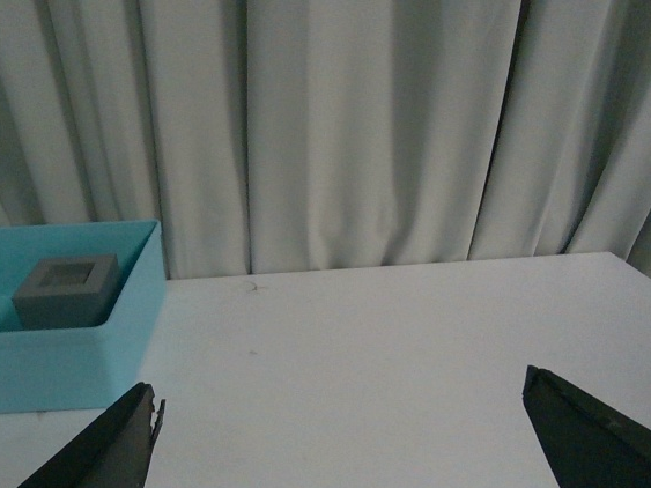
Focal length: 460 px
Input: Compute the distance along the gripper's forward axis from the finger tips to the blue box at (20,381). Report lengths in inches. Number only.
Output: 9.7
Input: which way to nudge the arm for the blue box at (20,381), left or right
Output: left
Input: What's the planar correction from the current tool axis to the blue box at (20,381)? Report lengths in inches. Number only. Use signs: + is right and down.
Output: -10.0, 8.8
